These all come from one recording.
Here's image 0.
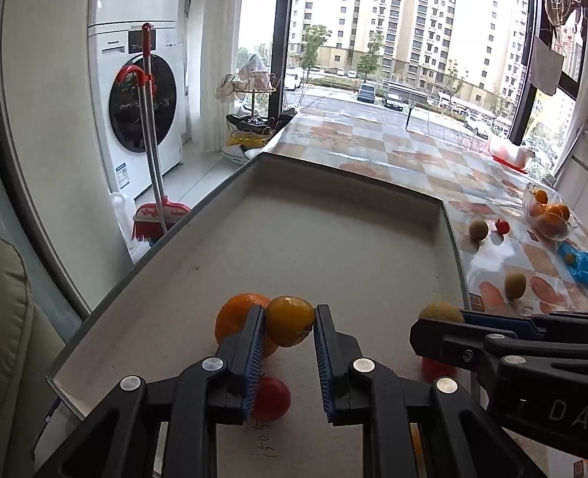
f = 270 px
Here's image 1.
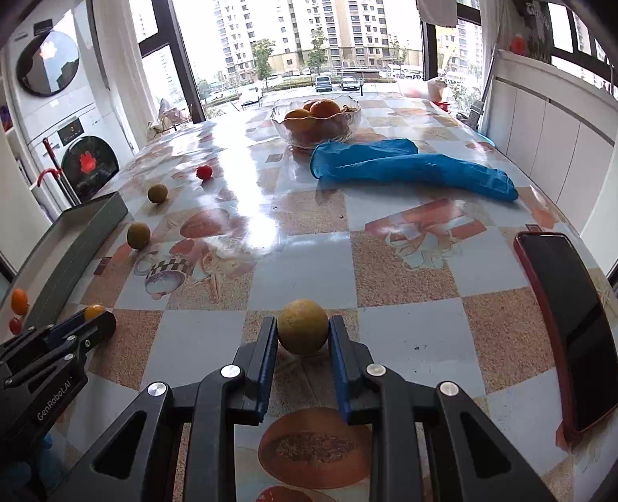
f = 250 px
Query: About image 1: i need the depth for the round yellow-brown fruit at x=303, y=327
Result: about 11 cm
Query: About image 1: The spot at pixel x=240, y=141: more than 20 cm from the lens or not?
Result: yes
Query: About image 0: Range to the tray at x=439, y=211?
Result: about 26 cm
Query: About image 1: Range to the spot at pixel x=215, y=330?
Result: about 14 cm
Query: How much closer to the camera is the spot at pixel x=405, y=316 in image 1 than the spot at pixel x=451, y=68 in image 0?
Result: 219 cm
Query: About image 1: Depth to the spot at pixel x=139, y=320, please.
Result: about 15 cm
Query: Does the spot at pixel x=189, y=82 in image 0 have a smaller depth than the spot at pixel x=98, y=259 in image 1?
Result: no
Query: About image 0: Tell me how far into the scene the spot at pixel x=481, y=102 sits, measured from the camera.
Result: about 224 cm
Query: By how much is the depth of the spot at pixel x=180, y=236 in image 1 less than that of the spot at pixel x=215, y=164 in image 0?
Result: 138 cm
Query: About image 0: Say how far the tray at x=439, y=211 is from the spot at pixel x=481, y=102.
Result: about 317 cm
